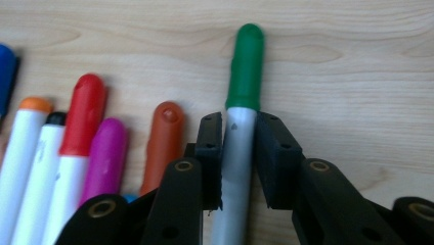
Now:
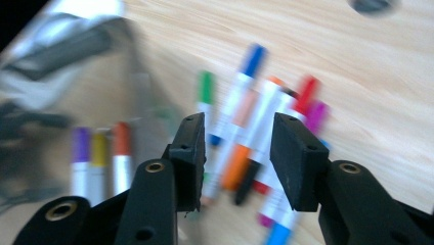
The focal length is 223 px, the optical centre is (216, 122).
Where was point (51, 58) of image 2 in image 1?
out of view
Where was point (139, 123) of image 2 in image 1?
out of view
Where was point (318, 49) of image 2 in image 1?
[105, 19]
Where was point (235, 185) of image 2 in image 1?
out of view
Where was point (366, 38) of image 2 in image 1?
out of view
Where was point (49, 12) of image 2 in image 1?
out of view
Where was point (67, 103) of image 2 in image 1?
out of view
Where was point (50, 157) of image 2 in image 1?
out of view
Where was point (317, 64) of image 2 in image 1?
[108, 47]
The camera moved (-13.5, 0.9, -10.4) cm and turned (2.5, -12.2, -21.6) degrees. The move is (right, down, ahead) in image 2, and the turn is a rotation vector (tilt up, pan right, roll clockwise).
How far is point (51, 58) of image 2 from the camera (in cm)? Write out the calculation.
Same point in image 1: out of view, so can't triangulate
Depth by eye ≈ 20.6 cm
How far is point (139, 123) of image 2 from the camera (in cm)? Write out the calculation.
Same point in image 1: out of view, so can't triangulate
Depth by eye ≈ 29.4 cm
